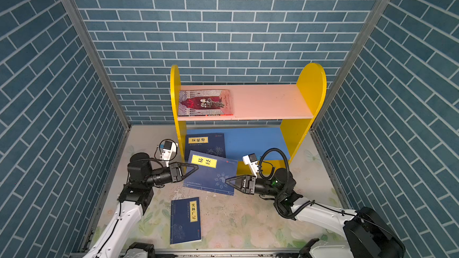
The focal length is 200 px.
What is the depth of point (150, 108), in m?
1.186
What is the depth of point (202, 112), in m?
0.704
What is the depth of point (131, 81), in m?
1.047
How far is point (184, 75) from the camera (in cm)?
102.0
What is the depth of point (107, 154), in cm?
106.1
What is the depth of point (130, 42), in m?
0.901
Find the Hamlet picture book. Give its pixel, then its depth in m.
(198, 102), 0.738 m
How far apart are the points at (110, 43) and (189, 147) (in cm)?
60.3
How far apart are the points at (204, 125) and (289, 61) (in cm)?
61.1
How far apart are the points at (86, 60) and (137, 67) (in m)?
0.219
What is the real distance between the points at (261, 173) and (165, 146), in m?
0.362
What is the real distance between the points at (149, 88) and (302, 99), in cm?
78.3
